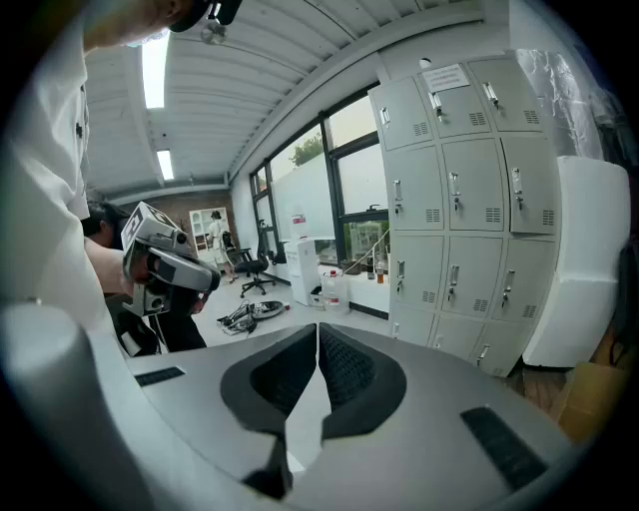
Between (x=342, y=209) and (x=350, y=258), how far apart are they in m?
0.684

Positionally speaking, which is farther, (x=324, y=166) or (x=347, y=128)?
(x=324, y=166)

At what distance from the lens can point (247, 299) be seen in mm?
2287

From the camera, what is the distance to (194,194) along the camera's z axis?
330.4 centimetres

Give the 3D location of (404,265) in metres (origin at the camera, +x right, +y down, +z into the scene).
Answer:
(0.502, 0.071, 0.817)

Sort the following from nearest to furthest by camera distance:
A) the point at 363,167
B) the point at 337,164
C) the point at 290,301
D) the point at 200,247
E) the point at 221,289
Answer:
the point at 363,167, the point at 337,164, the point at 290,301, the point at 221,289, the point at 200,247

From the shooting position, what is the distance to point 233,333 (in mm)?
1438

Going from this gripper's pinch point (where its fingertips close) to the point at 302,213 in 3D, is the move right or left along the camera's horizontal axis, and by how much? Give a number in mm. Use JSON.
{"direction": "left", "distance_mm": 206}

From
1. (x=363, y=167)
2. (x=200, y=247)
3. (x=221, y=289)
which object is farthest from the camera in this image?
(x=200, y=247)

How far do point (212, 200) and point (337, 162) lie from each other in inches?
149.81

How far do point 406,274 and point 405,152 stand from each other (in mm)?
690

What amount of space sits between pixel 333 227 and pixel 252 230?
256.8 cm

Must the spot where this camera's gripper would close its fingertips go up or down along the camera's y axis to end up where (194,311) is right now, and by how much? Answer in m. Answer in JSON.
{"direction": "down", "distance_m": 0.032}

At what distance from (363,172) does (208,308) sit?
2.957 meters

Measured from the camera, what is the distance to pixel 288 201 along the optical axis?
2.726 meters

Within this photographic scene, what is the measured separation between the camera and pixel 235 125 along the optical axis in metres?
1.856

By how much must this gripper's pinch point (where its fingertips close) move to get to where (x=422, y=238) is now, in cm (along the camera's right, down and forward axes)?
(55.9, -13.7, 60.7)

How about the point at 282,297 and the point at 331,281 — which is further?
the point at 282,297

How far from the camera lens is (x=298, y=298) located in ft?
6.597

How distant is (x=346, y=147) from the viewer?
1.572 m

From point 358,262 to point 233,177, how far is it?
4.055m

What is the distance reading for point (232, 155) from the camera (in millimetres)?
2818

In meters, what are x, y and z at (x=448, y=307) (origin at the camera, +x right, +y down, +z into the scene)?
(0.722, 0.302, 0.665)

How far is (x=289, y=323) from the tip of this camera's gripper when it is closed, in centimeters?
168.9

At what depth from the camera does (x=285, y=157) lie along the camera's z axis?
8.283 ft

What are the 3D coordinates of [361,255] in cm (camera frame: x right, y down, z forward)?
(55.3, 2.8, 191.8)

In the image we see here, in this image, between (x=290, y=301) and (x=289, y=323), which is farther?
(x=290, y=301)
